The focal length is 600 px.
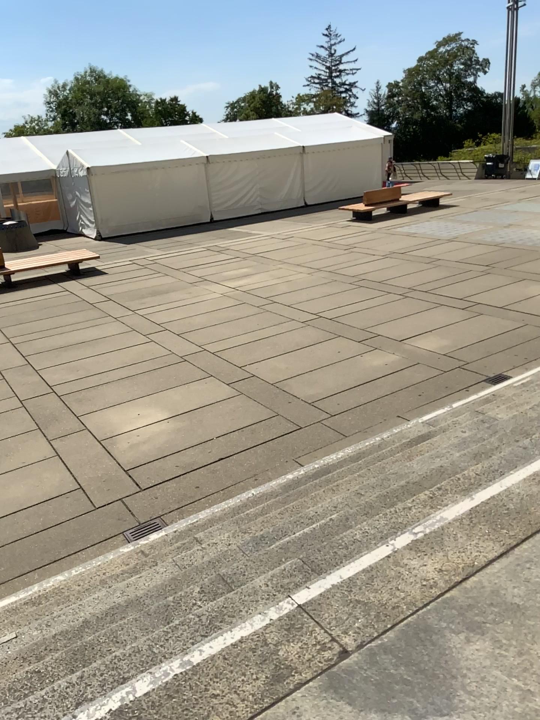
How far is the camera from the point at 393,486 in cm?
337

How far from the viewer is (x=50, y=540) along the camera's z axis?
176 inches

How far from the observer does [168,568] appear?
3.12m

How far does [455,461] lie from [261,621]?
6.01ft

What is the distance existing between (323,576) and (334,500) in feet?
4.00

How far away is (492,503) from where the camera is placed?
256cm

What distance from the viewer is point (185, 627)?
225cm

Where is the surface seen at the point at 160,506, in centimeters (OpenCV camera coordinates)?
(-89, 126, 488)

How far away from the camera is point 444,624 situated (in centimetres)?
194

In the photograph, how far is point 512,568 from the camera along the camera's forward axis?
7.07ft

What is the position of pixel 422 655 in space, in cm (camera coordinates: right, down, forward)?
(47, 94, 184)

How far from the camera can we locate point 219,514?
421cm

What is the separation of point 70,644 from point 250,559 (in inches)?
32.8

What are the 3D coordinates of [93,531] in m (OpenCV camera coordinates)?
(-1.35, 1.38, 4.58)

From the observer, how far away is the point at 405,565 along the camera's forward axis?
7.34 ft
